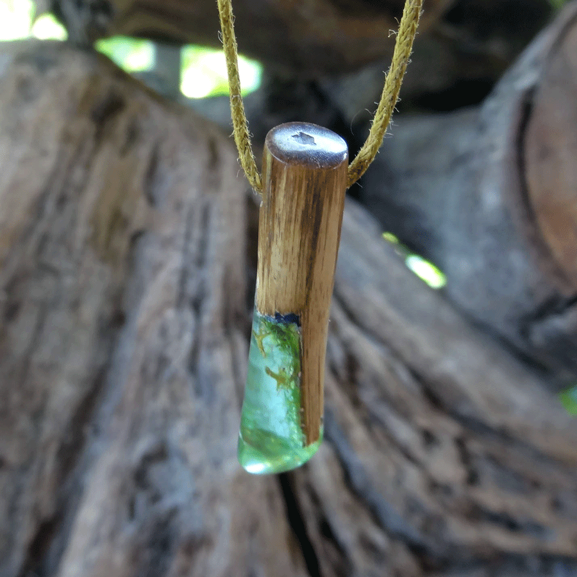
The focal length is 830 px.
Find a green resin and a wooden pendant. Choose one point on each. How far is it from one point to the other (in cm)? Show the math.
Green resin: pixel (273, 401), depth: about 11.5 cm
Wooden pendant: pixel (292, 297), depth: about 10.8 cm
Offset in the image plane: about 1.5 cm
Depth offset = 11.5 - 10.8 = 0.7 cm
Total distance = sqrt(offset in the image plane^2 + depth offset^2) = sqrt(1.5^2 + 0.7^2) = 1.7 cm
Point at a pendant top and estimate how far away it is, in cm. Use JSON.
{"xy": [306, 145], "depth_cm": 10.1}
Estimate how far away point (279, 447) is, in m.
0.12
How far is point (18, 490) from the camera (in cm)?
14.8
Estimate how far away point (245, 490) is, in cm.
15.2
